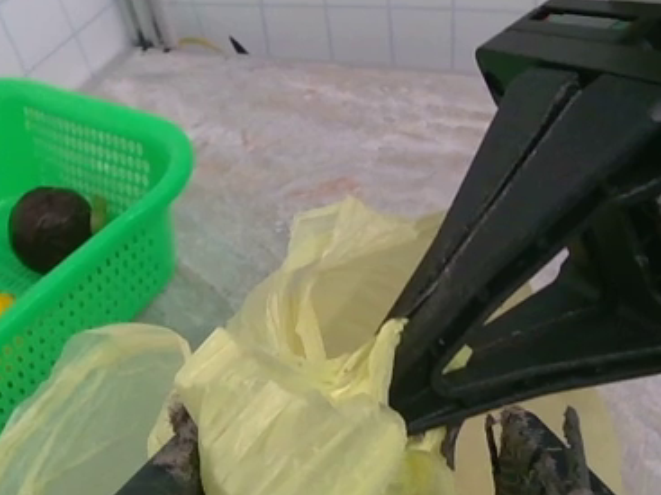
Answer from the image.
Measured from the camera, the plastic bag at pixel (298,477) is 9.0 cm away.
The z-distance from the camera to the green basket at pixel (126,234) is 40.2 cm.
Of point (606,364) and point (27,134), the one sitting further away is point (27,134).
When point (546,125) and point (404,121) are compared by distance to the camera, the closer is point (546,125).
